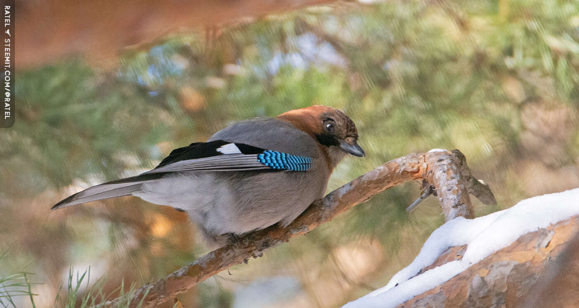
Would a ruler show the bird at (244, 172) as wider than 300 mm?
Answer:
nope
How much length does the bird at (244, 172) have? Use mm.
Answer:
Somewhere around 310 mm.
